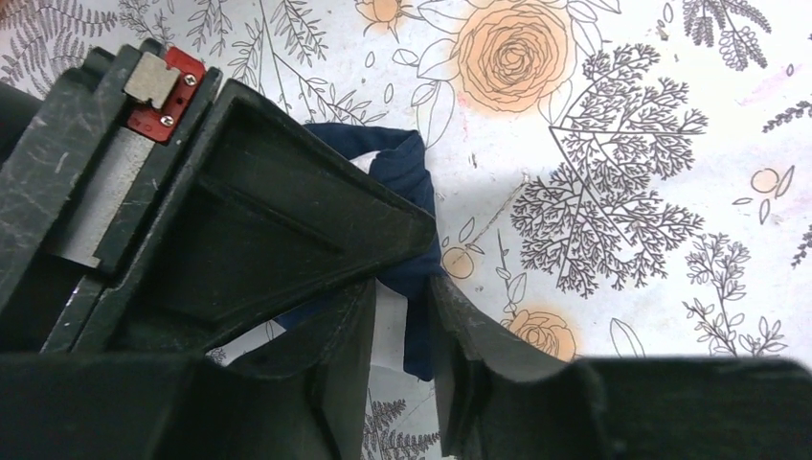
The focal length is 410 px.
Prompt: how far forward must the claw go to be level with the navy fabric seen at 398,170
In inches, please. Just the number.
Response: 1.2

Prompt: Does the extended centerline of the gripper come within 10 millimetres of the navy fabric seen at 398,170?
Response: no

